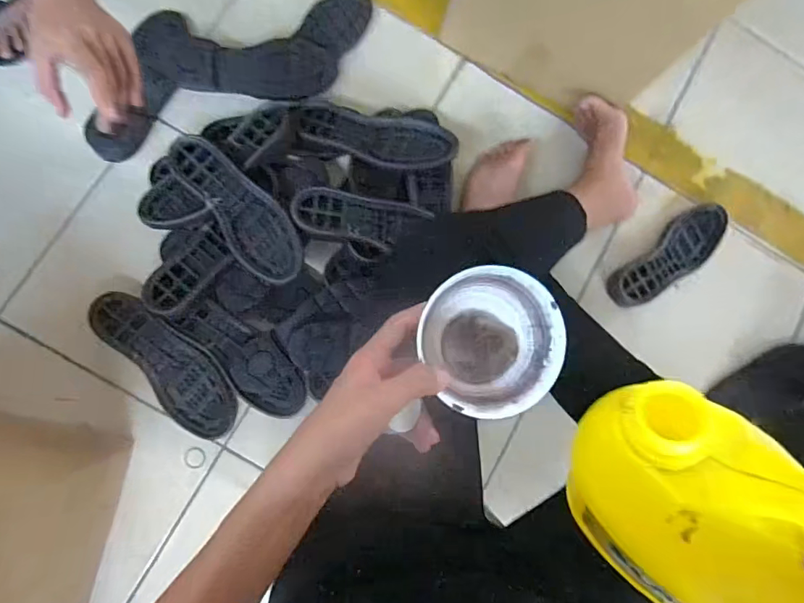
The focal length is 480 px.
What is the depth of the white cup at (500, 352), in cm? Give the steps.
Endpoints: (490, 265), (490, 419)
Actual size ≈ 12.3 cm
Size in pixels = 419 - 265 = 154 px
Depth = focal length * actual size / size in pixels = 480 * 12.3 / 154 = 38.3 cm
